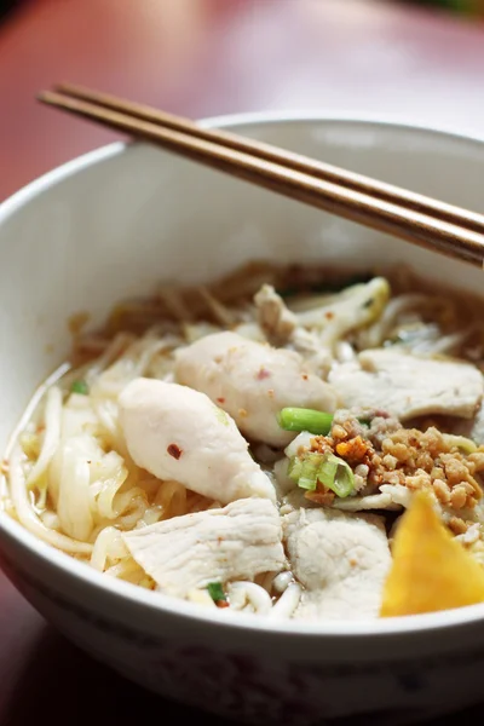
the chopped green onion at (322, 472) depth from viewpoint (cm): 36
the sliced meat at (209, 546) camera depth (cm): 35
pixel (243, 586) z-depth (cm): 35
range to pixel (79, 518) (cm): 38
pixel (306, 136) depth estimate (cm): 46
